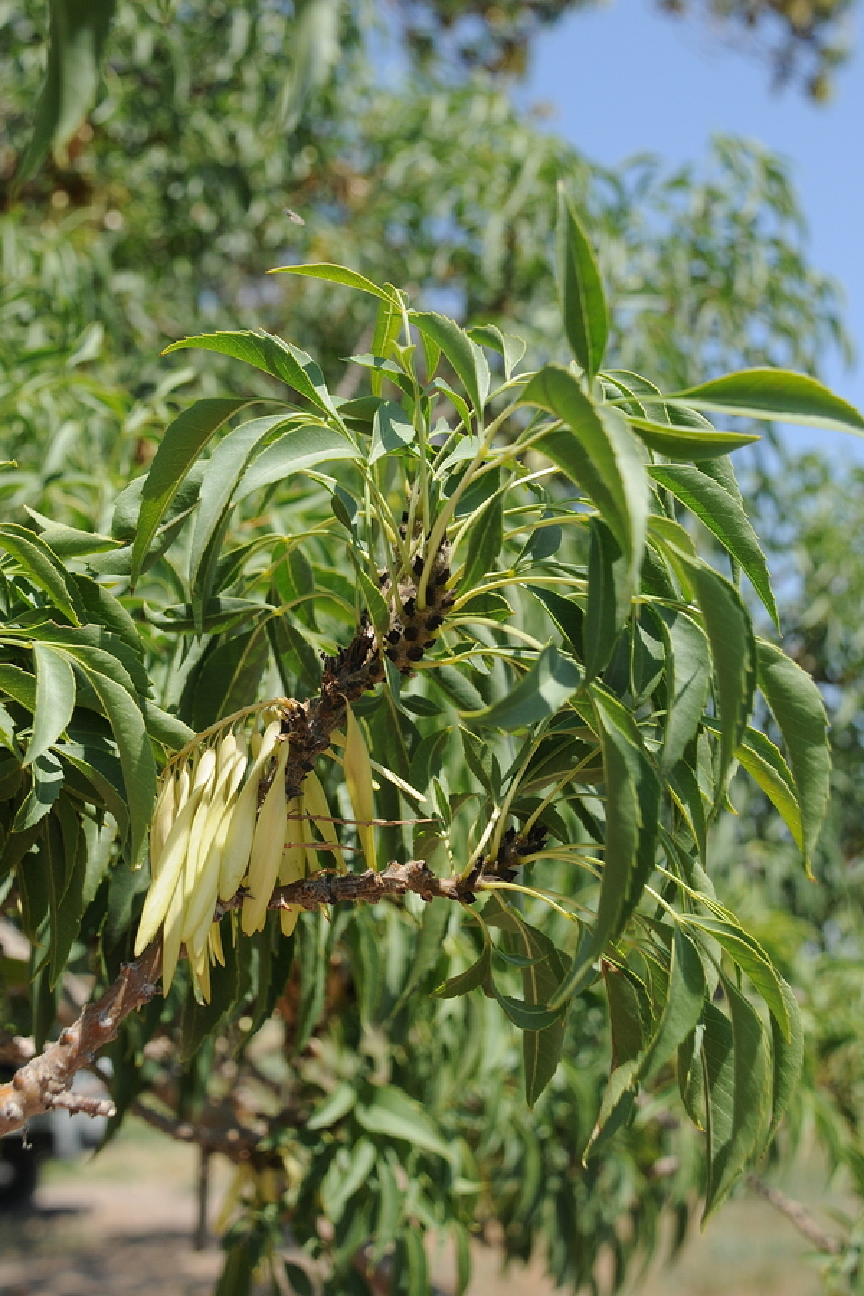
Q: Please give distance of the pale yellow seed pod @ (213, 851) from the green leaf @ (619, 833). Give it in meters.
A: Around 0.084 m, point to point.
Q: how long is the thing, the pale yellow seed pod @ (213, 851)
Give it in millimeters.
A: 41 mm.
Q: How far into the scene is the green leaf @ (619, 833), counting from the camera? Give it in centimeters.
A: It's about 29.8 cm away.
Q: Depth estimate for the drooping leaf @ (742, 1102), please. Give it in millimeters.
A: 324 mm.
